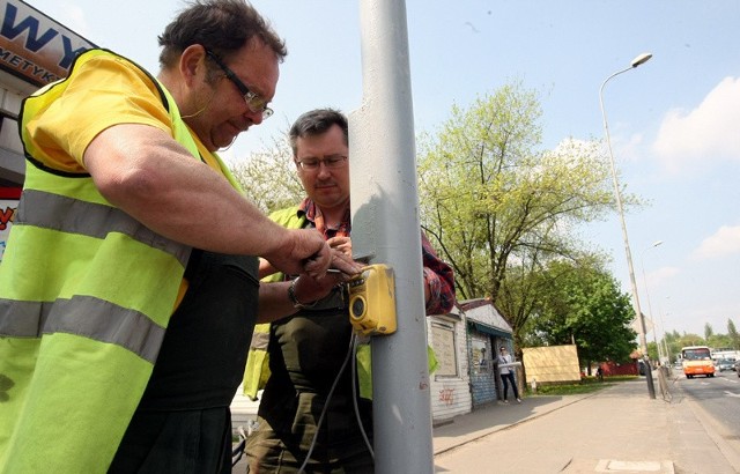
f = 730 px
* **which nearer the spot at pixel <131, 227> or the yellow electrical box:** spot at pixel <131, 227>
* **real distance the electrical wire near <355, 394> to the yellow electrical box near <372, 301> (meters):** 0.33
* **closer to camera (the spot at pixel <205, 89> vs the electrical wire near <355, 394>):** spot at pixel <205, 89>
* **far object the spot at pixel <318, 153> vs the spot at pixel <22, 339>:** spot at pixel <318, 153>
